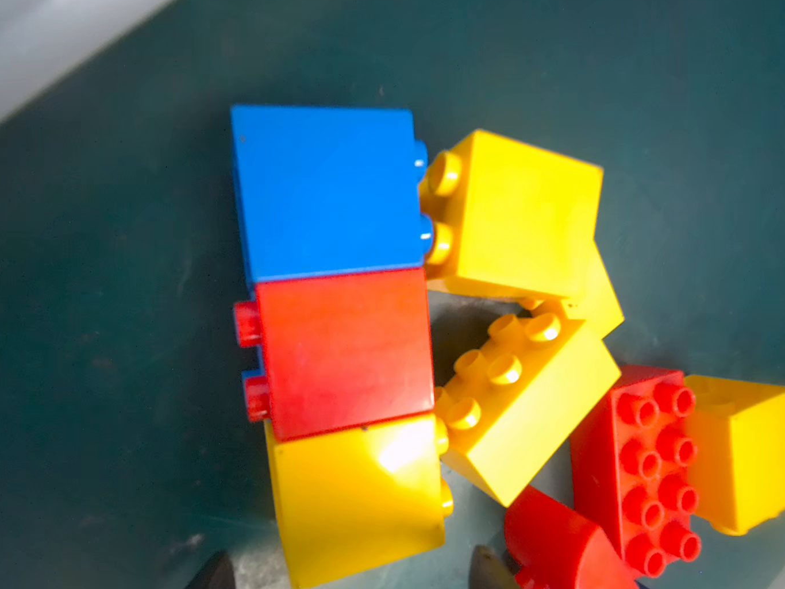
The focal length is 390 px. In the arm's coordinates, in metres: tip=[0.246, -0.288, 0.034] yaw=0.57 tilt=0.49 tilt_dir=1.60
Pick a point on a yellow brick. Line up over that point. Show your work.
Yellow brick: at (362, 501)
Where the gripper would land: (347, 552)
Error right in the image ≈ 0.003 m
Error up in the image ≈ 0.014 m
Image right, in the arm's axes = (cos(yaw), sin(yaw)) = (cos(0.57), sin(0.57)) = (0.842, 0.540)
Image up, in the arm's axes = (-sin(yaw), cos(yaw)) = (-0.540, 0.842)
Move = error right × image right + error up × image up = 0.003 × (0.842, 0.540) + 0.014 × (-0.540, 0.842) = (-0.005, 0.013) m
Target = tip + move = (0.246, -0.288) + (-0.005, 0.013) = (0.241, -0.275) m
Distance to move = √((-0.005)² + 0.013²) = 0.014 m
Already lined up (within 0.02 m)? 0.014 < 0.02, so yes
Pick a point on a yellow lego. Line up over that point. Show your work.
Yellow lego: at (745, 419)
Where the gripper would land: (347, 552)
Error right in the image ≈ 0.136 m
Error up in the image ≈ 0.021 m
Image right, in the arm's axes = (cos(yaw), sin(yaw)) = (cos(0.57), sin(0.57)) = (0.842, 0.540)
Image up, in the arm's axes = (-sin(yaw), cos(yaw)) = (-0.540, 0.842)
Move = error right × image right + error up × image up = 0.136 × (0.842, 0.540) + 0.021 × (-0.540, 0.842) = (0.103, 0.091) m
Target = tip + move = (0.246, -0.288) + (0.103, 0.091) = (0.349, -0.197) m
Distance to move = √(0.103² + 0.091²) = 0.137 m
Already lined up (within 0.02 m)? 0.137 ≥ 0.02, so no
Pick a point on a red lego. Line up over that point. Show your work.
Red lego: at (634, 450)
Where the gripper would land: (347, 552)
Error right in the image ≈ 0.099 m
Error up in the image ≈ 0.011 m
Image right, in the arm's axes = (cos(yaw), sin(yaw)) = (cos(0.57), sin(0.57)) = (0.842, 0.540)
Image up, in the arm's axes = (-sin(yaw), cos(yaw)) = (-0.540, 0.842)
Move = error right × image right + error up × image up = 0.099 × (0.842, 0.540) + 0.011 × (-0.540, 0.842) = (0.077, 0.063) m
Target = tip + move = (0.246, -0.288) + (0.077, 0.063) = (0.323, -0.225) m
Distance to move = √(0.077² + 0.063²) = 0.099 m
Already lined up (within 0.02 m)? 0.099 ≥ 0.02, so no
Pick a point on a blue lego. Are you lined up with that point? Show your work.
Blue lego: at (328, 166)
Where the gripper would land: (347, 552)
Error right in the image ≈ -0.006 m
Error up in the image ≈ 0.083 m
Image right, in the arm's axes = (cos(yaw), sin(yaw)) = (cos(0.57), sin(0.57)) = (0.842, 0.540)
Image up, in the arm's axes = (-sin(yaw), cos(yaw)) = (-0.540, 0.842)
Move = error right × image right + error up × image up = -0.006 × (0.842, 0.540) + 0.083 × (-0.540, 0.842) = (-0.050, 0.067) m
Target = tip + move = (0.246, -0.288) + (-0.050, 0.067) = (0.196, -0.221) m
Distance to move = √((-0.050)² + 0.067²) = 0.084 m
Lined up (within 0.02 m)? 0.084 ≥ 0.02, so no
